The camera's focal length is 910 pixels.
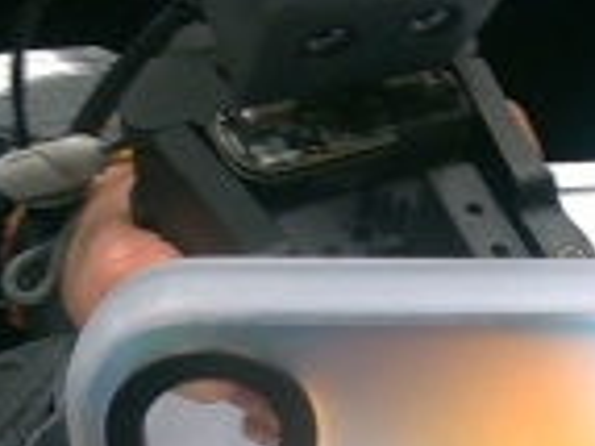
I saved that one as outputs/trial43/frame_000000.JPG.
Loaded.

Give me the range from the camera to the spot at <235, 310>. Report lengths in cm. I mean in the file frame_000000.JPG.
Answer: 7.3 centimeters.
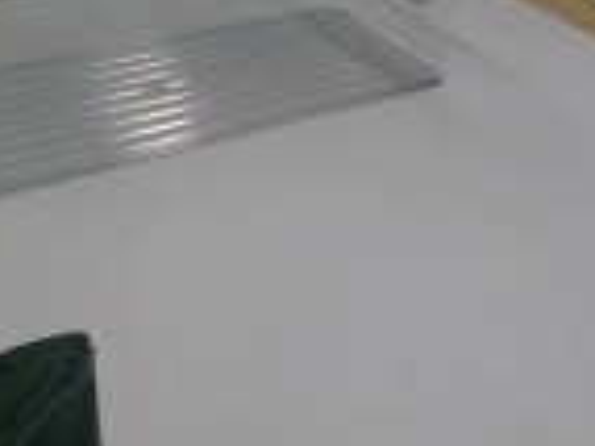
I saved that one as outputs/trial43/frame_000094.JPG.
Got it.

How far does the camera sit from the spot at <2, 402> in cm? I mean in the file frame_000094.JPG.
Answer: 7.9 centimeters.
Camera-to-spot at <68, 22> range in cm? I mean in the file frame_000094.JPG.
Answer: 33.5 centimeters.
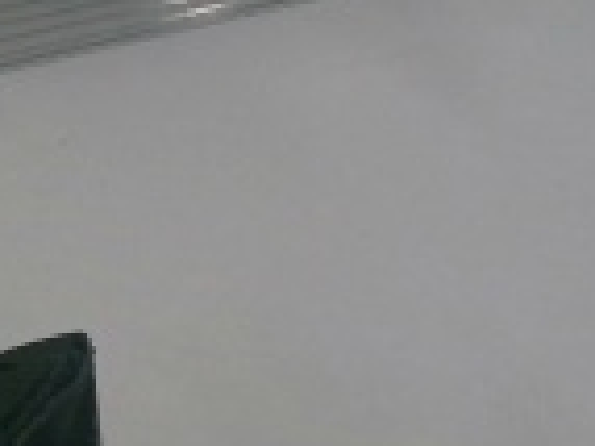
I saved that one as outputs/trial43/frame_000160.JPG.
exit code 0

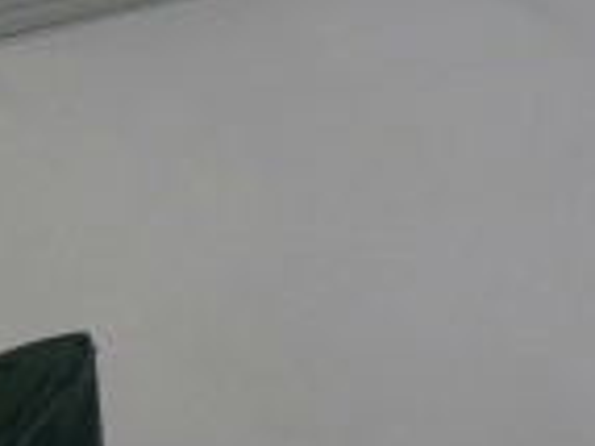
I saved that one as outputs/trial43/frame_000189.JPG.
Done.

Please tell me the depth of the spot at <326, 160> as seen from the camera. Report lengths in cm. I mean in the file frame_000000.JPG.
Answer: 16.0 centimeters.
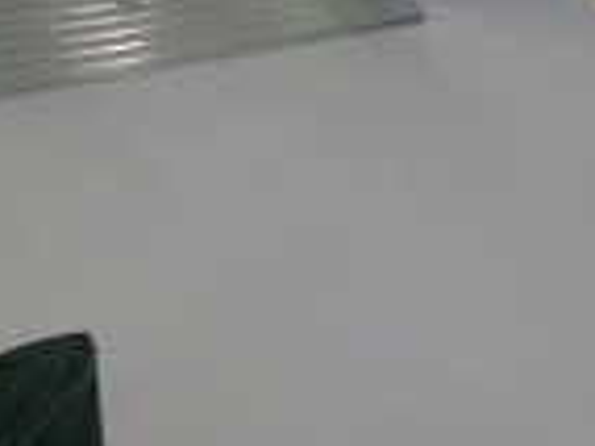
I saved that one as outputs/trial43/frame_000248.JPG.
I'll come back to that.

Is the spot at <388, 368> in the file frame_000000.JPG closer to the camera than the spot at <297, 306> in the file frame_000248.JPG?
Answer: Yes.
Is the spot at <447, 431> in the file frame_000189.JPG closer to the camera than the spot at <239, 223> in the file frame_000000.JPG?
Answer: No.
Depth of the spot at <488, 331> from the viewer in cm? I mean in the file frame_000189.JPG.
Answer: 21.5 centimeters.
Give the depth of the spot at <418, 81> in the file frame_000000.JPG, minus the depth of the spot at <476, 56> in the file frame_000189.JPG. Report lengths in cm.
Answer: -13.9 centimeters.
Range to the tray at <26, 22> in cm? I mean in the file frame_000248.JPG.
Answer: 36.4 centimeters.
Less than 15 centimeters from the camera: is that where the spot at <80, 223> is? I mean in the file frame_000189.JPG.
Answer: No.
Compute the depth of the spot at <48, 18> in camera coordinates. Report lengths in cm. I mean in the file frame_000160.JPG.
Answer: 33.5 centimeters.
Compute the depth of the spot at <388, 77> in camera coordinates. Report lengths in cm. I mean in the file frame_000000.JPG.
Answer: 16.6 centimeters.
